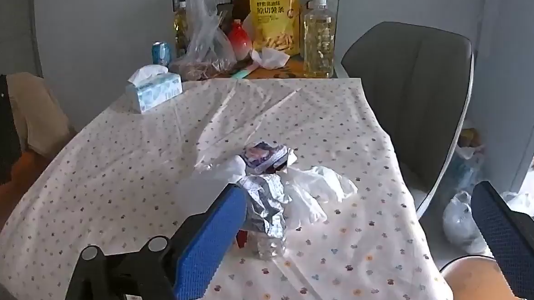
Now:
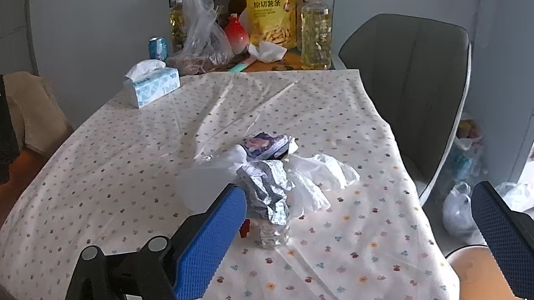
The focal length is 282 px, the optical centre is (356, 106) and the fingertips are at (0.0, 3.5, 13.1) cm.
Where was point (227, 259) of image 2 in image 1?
[225, 268]
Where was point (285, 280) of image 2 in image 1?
[281, 290]
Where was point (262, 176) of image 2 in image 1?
[259, 190]
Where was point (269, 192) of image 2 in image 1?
[266, 206]
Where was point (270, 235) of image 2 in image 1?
[267, 246]
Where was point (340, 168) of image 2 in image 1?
[338, 181]
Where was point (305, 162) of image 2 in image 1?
[303, 174]
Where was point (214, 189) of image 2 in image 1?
[214, 192]
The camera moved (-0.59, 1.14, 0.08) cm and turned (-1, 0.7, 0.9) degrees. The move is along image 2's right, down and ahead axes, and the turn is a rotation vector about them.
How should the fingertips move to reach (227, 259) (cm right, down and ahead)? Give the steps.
Same point in image 1: (225, 268)
Lens distortion: too large to triangulate
Estimated depth: about 24.0 cm
Right of the camera: about -13.5 cm
Down from the camera: about 16.0 cm
From the fingertips = (right, down, depth) - fingertips = (-13.5, 16.0, 24.0) - (0.0, 3.5, 13.1) = (-13.5, 12.5, 10.9) cm
Between the fingers? no
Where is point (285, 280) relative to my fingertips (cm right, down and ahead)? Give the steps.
Same point in image 1: (281, 290)
Lens distortion: too large to triangulate
Estimated depth: about 22.9 cm
Right of the camera: about -6.9 cm
Down from the camera: about 16.9 cm
From the fingertips = (right, down, depth) - fingertips = (-6.9, 16.9, 22.9) - (0.0, 3.5, 13.1) = (-6.9, 13.4, 9.8) cm
Between the fingers? no
